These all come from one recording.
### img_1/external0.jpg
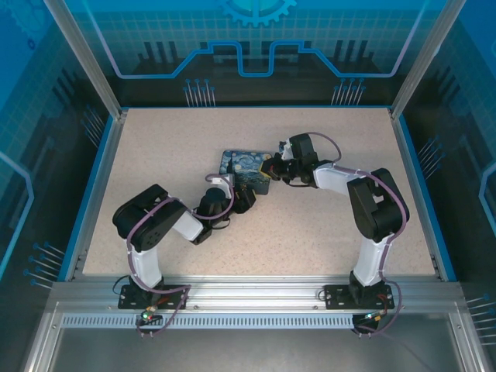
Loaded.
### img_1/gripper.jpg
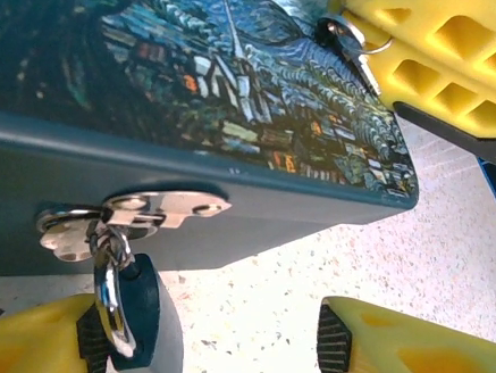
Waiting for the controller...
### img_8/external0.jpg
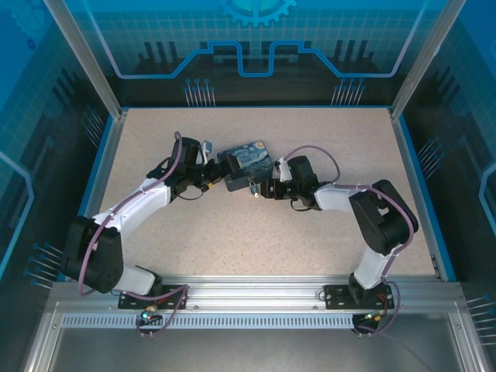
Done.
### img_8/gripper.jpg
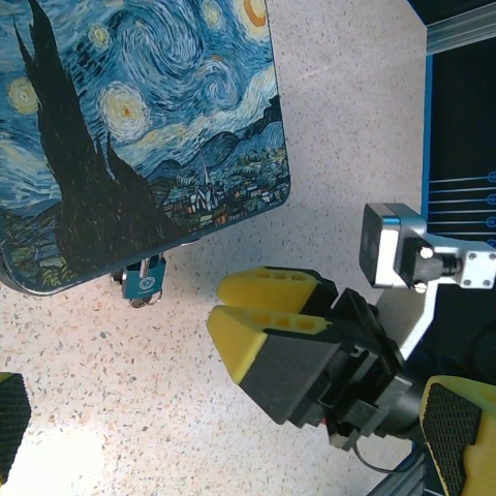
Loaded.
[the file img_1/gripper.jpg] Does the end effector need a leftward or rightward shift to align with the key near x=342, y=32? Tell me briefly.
Pretty sure it's right.

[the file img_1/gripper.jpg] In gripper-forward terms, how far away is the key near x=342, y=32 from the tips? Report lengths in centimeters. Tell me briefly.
4.5 cm along the approach axis.

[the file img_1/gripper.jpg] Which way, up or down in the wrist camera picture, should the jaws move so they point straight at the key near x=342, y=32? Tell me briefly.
Nudge it up.

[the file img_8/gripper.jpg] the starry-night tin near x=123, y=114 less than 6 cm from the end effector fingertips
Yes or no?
no

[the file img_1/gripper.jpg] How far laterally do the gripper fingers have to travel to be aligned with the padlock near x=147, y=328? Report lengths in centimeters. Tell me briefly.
Maybe 1.2 cm to the left.

